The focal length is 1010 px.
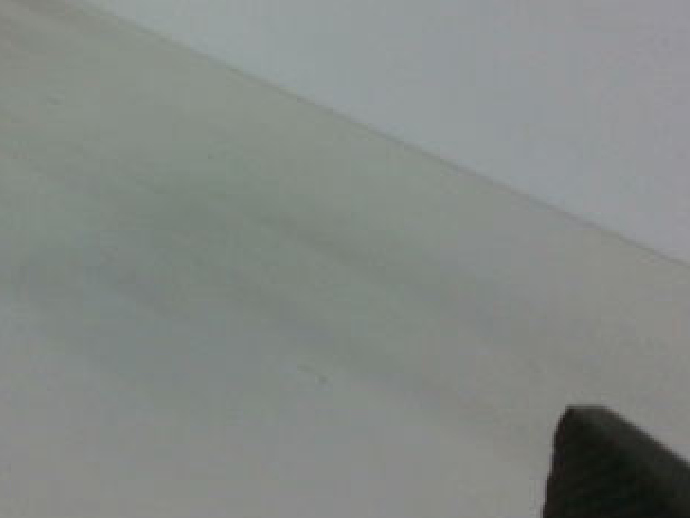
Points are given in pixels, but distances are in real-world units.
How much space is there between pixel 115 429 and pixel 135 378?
32 mm

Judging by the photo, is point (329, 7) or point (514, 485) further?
point (329, 7)

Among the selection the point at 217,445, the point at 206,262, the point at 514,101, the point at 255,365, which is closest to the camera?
the point at 217,445

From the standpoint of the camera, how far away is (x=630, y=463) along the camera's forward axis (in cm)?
10.5

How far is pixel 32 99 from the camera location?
0.633 metres

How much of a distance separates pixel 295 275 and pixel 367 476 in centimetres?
13.3

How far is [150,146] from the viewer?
618 mm

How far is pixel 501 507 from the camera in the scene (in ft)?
1.500

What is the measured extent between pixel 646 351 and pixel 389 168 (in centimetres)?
18.7

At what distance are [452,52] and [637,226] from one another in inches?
5.90

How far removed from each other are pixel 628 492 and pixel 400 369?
408mm

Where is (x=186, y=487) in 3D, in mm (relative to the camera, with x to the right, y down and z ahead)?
(-68, 98, 434)

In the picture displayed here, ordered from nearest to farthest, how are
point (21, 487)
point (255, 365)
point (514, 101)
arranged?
1. point (21, 487)
2. point (255, 365)
3. point (514, 101)

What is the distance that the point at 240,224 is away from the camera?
57.6 centimetres

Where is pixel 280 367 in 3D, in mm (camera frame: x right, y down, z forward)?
(-32, 53, 497)

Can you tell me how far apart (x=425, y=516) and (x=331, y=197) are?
0.225 m

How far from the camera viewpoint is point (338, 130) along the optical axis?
2.198 feet

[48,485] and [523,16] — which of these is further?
[523,16]

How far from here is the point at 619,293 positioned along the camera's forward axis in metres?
0.588

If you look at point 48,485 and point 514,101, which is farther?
point 514,101

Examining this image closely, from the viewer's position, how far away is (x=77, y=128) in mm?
616

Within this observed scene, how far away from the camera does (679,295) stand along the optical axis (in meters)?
0.595

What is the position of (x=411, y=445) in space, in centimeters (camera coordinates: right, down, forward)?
(3.0, 8.5, 47.6)
